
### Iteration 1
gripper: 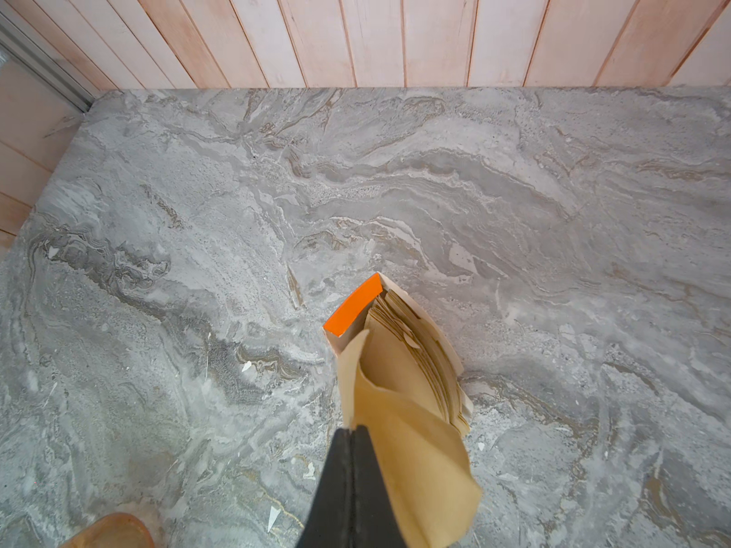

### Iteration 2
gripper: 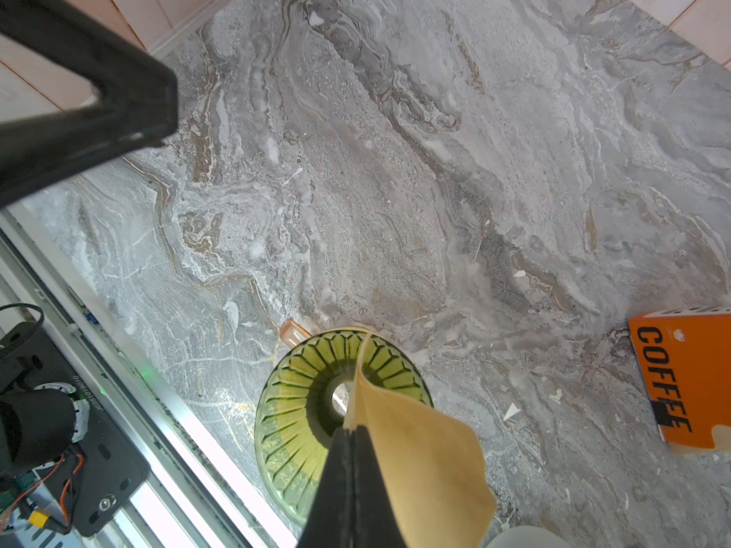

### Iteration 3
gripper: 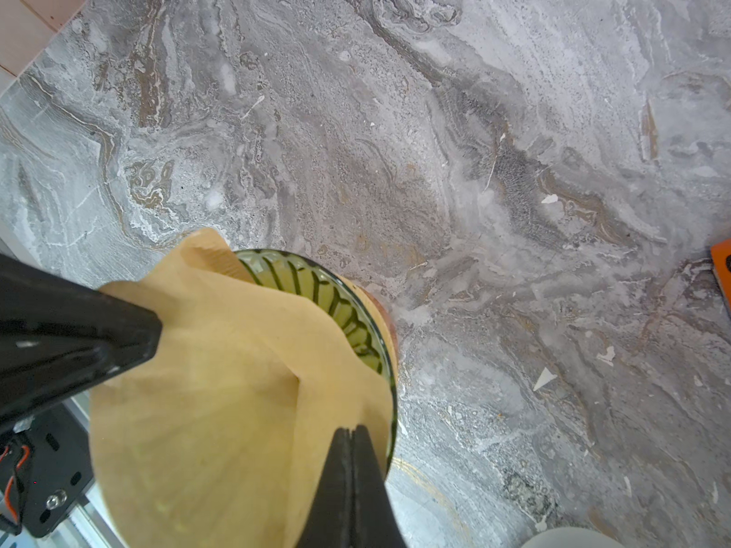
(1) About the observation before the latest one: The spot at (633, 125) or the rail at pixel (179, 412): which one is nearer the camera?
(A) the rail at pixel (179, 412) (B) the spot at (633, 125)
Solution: A
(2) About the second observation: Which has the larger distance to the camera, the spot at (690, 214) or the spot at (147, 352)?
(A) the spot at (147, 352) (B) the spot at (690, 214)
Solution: B
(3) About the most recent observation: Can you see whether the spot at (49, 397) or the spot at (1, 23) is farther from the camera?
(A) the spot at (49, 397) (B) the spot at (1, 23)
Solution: B
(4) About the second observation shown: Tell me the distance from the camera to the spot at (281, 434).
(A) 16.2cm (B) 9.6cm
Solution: A
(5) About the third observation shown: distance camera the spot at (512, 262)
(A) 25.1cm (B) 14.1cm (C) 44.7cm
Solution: A
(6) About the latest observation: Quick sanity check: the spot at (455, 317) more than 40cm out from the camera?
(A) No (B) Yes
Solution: A
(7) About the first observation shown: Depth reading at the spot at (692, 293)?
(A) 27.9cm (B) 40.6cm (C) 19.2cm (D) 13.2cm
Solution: A
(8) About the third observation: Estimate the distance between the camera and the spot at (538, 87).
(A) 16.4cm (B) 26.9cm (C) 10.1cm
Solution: B
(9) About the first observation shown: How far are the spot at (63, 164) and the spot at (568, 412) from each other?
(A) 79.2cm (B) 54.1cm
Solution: A
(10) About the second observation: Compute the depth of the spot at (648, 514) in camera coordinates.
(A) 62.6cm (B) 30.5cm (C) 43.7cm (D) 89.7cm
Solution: B
